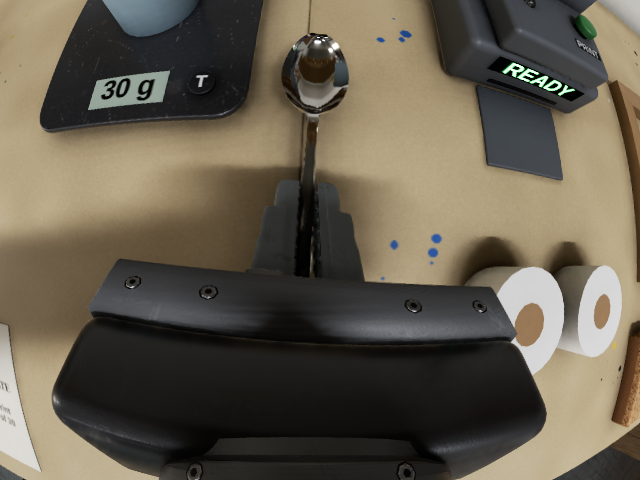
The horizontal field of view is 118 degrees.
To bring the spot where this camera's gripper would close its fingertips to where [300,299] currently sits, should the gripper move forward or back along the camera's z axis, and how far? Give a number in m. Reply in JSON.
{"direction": "back", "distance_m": 0.090}

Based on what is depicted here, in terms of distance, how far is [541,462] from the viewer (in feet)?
0.636

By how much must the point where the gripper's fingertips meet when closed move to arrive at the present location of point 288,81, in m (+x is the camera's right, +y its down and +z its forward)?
(-0.011, -0.070, 0.002)

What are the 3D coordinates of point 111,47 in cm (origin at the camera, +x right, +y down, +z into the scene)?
(-15.4, -14.2, 16.2)

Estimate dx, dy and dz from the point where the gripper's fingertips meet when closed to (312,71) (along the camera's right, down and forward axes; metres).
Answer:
(0.002, -0.082, 0.011)

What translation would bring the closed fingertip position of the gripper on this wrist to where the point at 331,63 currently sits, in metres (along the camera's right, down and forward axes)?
(0.014, -0.087, 0.009)

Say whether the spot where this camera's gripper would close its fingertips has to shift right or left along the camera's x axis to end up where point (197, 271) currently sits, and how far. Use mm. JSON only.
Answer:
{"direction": "left", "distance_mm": 24}

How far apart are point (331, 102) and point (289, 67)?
3.4 cm

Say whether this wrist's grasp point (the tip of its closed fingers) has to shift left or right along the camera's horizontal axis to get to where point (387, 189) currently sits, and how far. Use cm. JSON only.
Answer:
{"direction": "right", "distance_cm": 5.0}

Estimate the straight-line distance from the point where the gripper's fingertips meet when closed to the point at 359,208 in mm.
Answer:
42

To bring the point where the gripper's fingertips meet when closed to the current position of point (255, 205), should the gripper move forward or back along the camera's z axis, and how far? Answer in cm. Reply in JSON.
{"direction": "forward", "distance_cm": 2.1}

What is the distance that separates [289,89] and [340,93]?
0.097 ft

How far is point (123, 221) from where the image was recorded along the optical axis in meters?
0.173

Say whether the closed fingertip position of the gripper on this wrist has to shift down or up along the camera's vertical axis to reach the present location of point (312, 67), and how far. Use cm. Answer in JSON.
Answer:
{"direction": "up", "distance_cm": 8.5}

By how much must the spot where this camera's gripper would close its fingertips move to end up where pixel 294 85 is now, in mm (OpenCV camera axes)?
(-8, -69, 6)

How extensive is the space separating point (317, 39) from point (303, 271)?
14.3 cm

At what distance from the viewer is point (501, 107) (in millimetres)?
206

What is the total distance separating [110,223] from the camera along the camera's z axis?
0.172 m

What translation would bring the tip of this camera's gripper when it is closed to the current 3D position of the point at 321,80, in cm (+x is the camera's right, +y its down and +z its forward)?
(0.8, -7.6, 1.1)

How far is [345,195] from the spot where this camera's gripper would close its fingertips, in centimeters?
3.6
